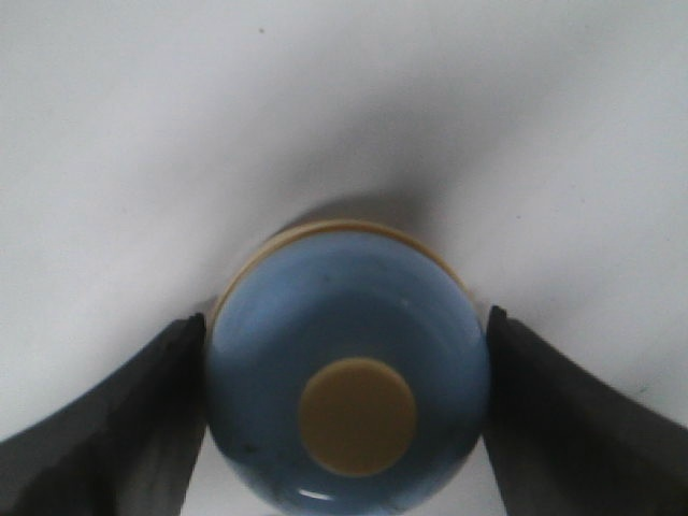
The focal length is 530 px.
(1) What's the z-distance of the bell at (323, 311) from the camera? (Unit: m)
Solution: approx. 0.088 m
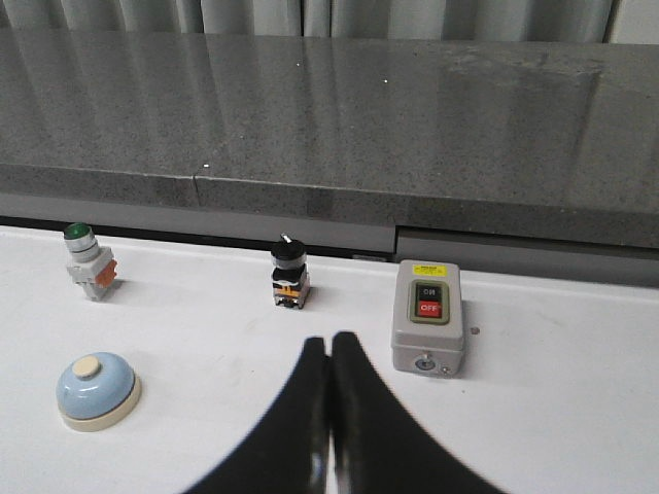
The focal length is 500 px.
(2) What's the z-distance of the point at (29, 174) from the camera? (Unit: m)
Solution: approx. 0.577 m
